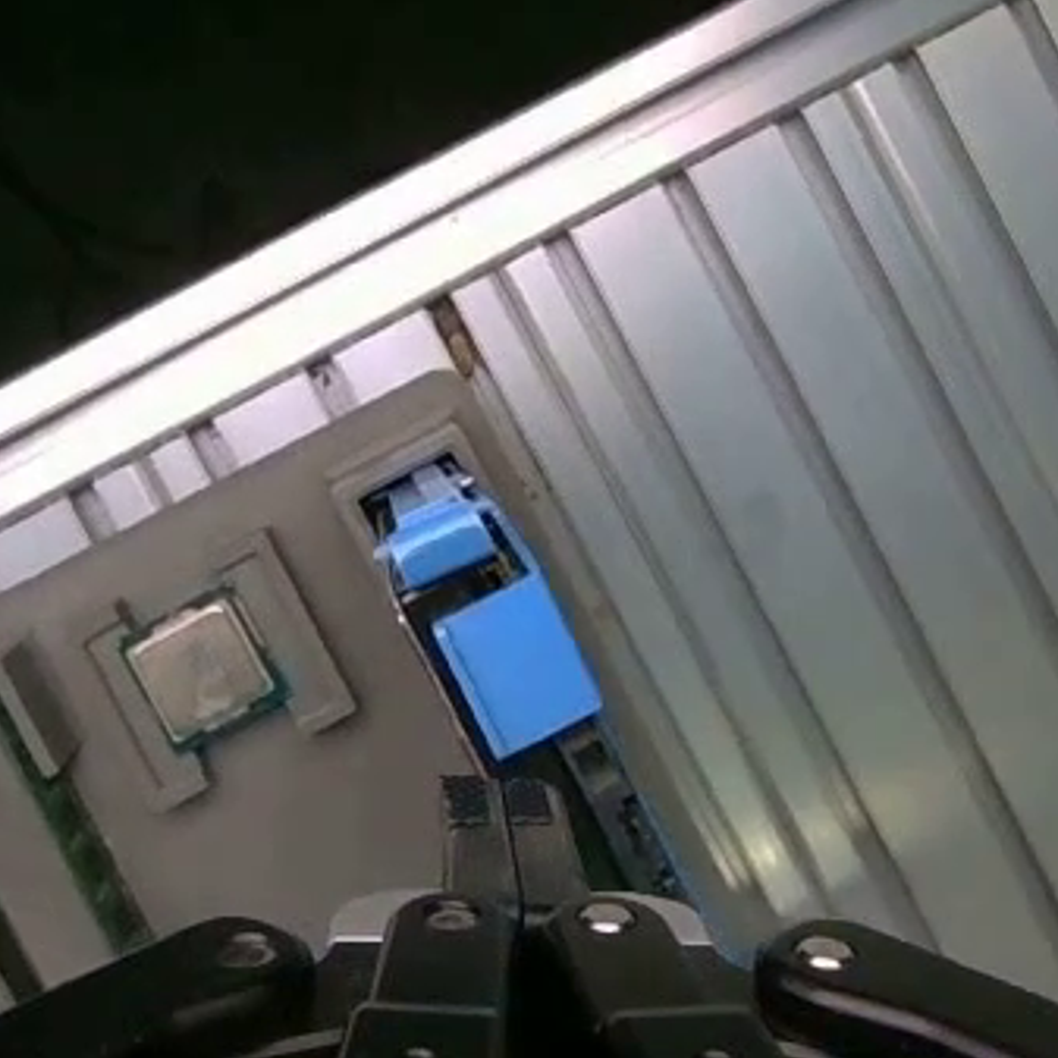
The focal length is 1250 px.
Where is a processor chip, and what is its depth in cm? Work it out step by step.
Pixel: (205, 670)
Endpoints: (148, 701), (258, 640)
Size in the image = √((258 − 148)² + (701 − 640)²) = 126 px
Actual size ≈ 3.5 cm
Distance = focal length × actual size / size in the image = 1250 × 3.5 / 126 = 34.7 cm
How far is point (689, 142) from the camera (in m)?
0.372
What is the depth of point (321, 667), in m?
0.349
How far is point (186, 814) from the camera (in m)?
0.358
